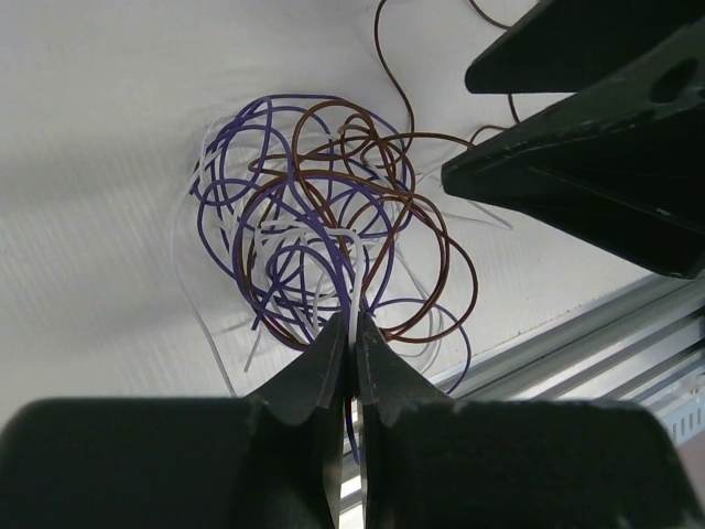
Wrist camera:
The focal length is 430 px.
Prompt: How far is the point at (545, 65) from where the picture was taken, in m? Roughly is fine.
Response: 0.15m

Prompt: As seen in the photo, which lies farther from the camera: the point at (437, 223) or the point at (108, 280)?
Response: The point at (437, 223)

Prompt: how far away is the point at (576, 287) from the camera in this shot
Give it in m. Roughly is fine.
Response: 0.30m

Prompt: More than 0.1m between the camera and the point at (671, 321)? Answer yes or no.
Response: Yes

Prompt: Determine whether the point at (55, 312) is positioned at a distance of less than 0.1m from the camera. Answer yes or no.
Response: No

